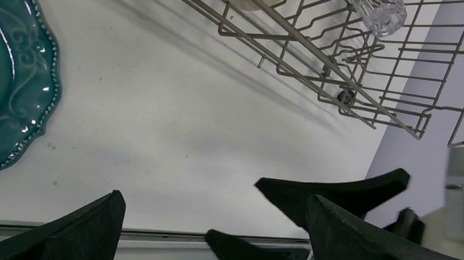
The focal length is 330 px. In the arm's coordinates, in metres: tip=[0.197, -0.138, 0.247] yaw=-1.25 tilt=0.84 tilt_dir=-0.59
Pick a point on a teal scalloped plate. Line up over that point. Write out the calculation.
Teal scalloped plate: pixel (11, 87)
Spot straight below the gripper: (63, 105)
Error right in the picture ≈ -0.041 m
Error up in the picture ≈ 0.024 m
Picture right, in the arm's axes = (cos(yaw), sin(yaw)) = (cos(-1.25), sin(-1.25)) = (0.315, -0.949)
Picture up, in the arm's axes = (-sin(yaw), cos(yaw)) = (0.949, 0.315)
Move = error right · picture right + error up · picture up = -0.041 · (0.315, -0.949) + 0.024 · (0.949, 0.315) = (0.010, 0.046) m
New position = tip + move = (0.197, -0.138) + (0.010, 0.046) = (0.207, -0.092) m
Distance to move = √(0.010² + 0.046²) = 0.047 m
Lined up to begin with (within 0.02 m)? 0.047 ≥ 0.02, so no
